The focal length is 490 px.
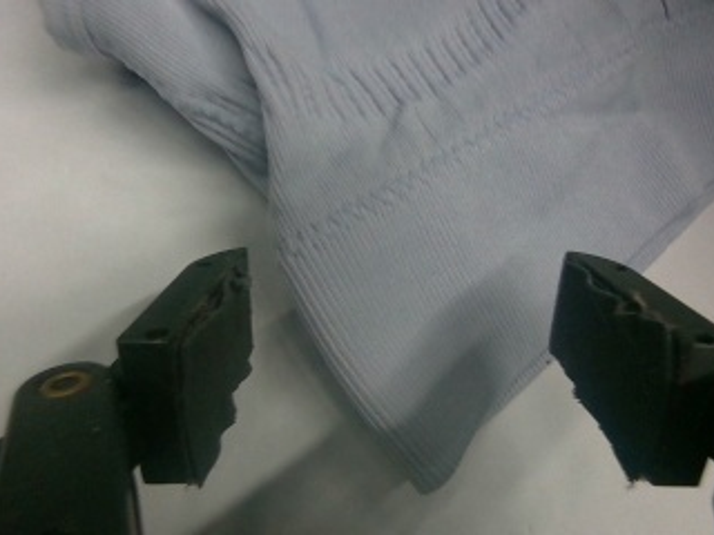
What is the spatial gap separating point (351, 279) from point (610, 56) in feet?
0.362

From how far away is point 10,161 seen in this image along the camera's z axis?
0.121 metres

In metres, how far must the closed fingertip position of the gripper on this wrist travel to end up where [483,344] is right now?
0.025

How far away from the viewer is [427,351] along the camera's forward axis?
0.113 metres

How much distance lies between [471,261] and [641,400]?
57 mm

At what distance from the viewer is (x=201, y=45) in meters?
0.111

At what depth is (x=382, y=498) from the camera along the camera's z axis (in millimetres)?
108

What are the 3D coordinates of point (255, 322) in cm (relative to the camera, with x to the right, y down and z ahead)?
(-2.5, 1.3, 11.8)

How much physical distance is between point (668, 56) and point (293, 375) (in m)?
0.156

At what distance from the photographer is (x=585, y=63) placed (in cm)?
14.3

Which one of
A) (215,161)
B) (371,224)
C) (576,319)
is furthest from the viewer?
(215,161)

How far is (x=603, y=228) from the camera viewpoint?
14.6 centimetres

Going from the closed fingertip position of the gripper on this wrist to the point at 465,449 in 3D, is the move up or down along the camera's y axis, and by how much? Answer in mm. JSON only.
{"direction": "down", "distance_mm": 35}

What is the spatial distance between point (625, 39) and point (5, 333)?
18.7 cm

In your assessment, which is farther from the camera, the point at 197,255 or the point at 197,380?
the point at 197,255

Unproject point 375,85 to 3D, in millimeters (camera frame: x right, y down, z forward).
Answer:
(5, -45, 120)

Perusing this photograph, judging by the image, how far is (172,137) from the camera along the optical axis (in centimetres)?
13.3

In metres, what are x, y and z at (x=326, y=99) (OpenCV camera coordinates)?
(-0.007, -0.039, 0.113)

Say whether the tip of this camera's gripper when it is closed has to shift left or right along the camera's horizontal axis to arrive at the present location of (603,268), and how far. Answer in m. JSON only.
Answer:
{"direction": "right", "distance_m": 0.035}

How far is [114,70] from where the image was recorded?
0.137 m

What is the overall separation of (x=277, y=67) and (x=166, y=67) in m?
0.026

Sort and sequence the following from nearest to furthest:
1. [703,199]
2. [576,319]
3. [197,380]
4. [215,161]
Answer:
[197,380], [576,319], [215,161], [703,199]

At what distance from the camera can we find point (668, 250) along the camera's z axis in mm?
154

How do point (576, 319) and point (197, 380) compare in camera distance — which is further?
point (576, 319)

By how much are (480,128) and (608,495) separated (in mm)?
99

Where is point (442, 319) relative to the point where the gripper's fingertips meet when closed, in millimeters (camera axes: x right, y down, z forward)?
(11, 5, 4)

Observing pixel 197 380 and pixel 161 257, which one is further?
pixel 161 257
